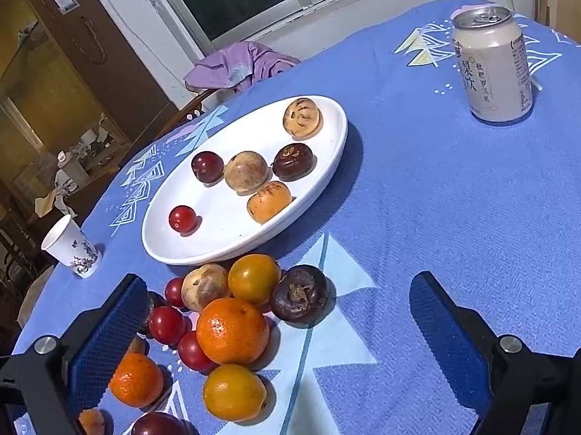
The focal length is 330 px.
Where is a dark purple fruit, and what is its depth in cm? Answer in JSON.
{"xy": [300, 295], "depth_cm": 20.1}
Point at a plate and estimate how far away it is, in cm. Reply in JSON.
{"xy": [226, 233], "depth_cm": 31.7}
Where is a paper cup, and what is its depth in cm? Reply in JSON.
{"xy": [66, 242], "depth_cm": 40.1}
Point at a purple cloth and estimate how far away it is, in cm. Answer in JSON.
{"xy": [238, 65], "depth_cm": 114.4}
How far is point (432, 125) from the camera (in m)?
0.288
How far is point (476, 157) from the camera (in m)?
0.229
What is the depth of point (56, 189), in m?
1.374
